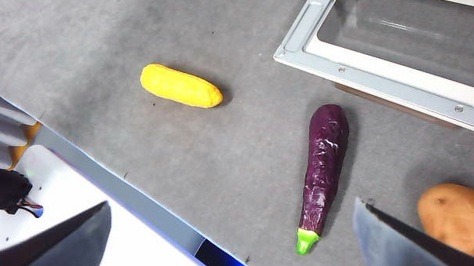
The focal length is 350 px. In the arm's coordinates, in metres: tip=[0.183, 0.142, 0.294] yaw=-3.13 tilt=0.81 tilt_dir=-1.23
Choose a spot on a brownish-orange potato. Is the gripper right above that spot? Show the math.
Brownish-orange potato: at (450, 209)
Going straight down, the gripper lands at: (320, 260)
Gap right in the image ≈ 0.120 m
Gap up in the image ≈ 0.038 m
Image right, in the arm's axes = (cos(yaw), sin(yaw)) = (cos(-3.13), sin(-3.13)) = (-1.000, -0.012)
Image up, in the arm's axes = (-sin(yaw), cos(yaw)) = (0.012, -1.000)
Move = gap right × image right + gap up × image up = 0.120 × (-1.000, -0.012) + 0.038 × (0.012, -1.000) = (-0.120, -0.039) m
Target = tip + move = (0.183, 0.142) + (-0.120, -0.039) = (0.063, 0.103) m
Length of the move = √((-0.120)² + (-0.039)²) = 0.126 m
Lined up (within 0.02 m)? 0.126 ≥ 0.02, so no
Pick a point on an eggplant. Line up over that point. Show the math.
Eggplant: at (328, 136)
Going straight down, the gripper lands at: (320, 260)
Gap right in the image ≈ 0.023 m
Gap up in the image ≈ 0.123 m
Image right, in the arm's axes = (cos(yaw), sin(yaw)) = (cos(-3.13), sin(-3.13)) = (-1.000, -0.012)
Image up, in the arm's axes = (-sin(yaw), cos(yaw)) = (0.012, -1.000)
Move = gap right × image right + gap up × image up = 0.023 × (-1.000, -0.012) + 0.123 × (0.012, -1.000) = (-0.022, -0.123) m
Target = tip + move = (0.183, 0.142) + (-0.022, -0.123) = (0.161, 0.019) m
Length of the move = √((-0.022)² + (-0.123)²) = 0.125 m
Lined up before moving (within 0.02 m)? 0.125 ≥ 0.02, so no
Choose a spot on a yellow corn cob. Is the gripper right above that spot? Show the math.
Yellow corn cob: at (167, 83)
Going straight down, the gripper lands at: (320, 260)
Gap right in the image ≈ -0.182 m
Gap up in the image ≈ 0.228 m
Image right, in the arm's axes = (cos(yaw), sin(yaw)) = (cos(-3.13), sin(-3.13)) = (-1.000, -0.012)
Image up, in the arm's axes = (-sin(yaw), cos(yaw)) = (0.012, -1.000)
Move = gap right × image right + gap up × image up = -0.182 × (-1.000, -0.012) + 0.228 × (0.012, -1.000) = (0.185, -0.226) m
Target = tip + move = (0.183, 0.142) + (0.185, -0.226) = (0.368, -0.084) m
Length of the move = √(0.185² + (-0.226)²) = 0.292 m
Lined up (within 0.02 m)? 0.292 ≥ 0.02, so no
